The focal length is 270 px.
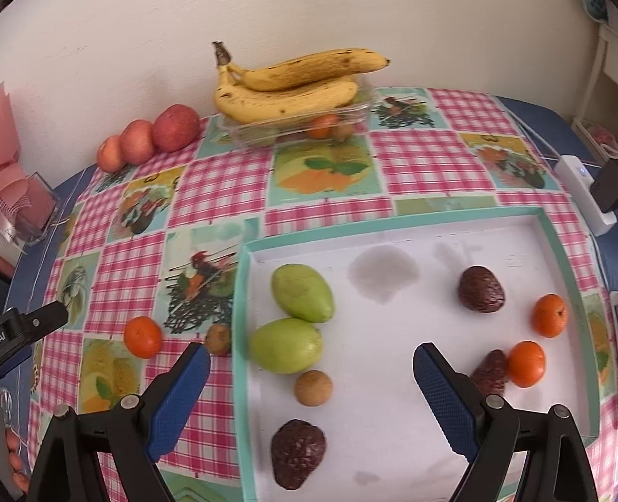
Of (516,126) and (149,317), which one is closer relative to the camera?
(149,317)

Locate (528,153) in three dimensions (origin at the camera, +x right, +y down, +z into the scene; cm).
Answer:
(31.3, -14.9, 27.4)

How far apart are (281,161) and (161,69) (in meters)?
0.30

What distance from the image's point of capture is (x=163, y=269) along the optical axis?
26.5 centimetres

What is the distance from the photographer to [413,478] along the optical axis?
0.439 ft

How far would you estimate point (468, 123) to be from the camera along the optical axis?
0.32m

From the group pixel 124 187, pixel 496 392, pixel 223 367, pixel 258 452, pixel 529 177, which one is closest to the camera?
pixel 496 392

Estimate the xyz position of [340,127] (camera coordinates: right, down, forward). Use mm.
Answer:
(36, -146, 295)

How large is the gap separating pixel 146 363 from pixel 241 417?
12.6 cm

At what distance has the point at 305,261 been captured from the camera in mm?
237

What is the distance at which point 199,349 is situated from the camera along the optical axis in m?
0.10

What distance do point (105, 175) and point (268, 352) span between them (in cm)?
51.0

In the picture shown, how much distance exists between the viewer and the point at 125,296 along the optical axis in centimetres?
25.8

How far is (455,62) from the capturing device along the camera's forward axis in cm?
32.5

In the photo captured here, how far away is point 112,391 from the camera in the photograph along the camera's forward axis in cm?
20.2

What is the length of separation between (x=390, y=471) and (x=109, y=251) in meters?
0.40

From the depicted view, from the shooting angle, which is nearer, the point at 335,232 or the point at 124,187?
the point at 335,232

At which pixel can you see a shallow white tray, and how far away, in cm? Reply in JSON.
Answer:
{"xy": [240, 365], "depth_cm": 18.0}
